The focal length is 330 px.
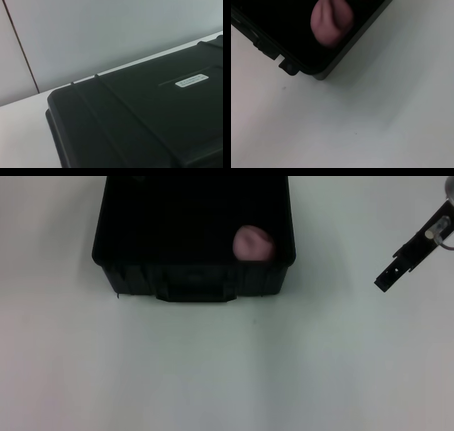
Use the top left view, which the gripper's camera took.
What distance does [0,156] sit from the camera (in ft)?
1.45

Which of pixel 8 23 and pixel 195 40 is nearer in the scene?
pixel 8 23

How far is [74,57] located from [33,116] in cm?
10.3

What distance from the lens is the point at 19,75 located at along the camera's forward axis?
47.0 centimetres

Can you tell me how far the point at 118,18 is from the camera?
45.9 centimetres

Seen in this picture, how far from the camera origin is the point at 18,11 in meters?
0.39

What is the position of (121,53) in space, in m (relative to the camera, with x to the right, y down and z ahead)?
(0.016, -0.049, 0.518)

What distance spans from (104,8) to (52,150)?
199mm

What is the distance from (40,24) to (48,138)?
0.497 feet

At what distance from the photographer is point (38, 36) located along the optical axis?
0.43 m

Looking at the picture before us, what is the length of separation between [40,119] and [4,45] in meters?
0.12

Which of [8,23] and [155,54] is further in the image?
[155,54]

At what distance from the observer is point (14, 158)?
438mm

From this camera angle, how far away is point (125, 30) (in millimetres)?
482

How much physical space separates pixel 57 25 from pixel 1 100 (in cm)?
15.1

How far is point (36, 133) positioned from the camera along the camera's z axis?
45.9cm

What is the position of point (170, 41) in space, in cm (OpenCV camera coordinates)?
(9.9, -7.2, 54.6)

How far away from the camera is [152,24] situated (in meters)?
0.50

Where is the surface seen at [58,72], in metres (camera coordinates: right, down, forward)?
(-0.079, -0.017, 0.495)

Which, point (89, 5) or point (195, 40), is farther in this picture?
point (195, 40)

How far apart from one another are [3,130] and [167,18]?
288mm
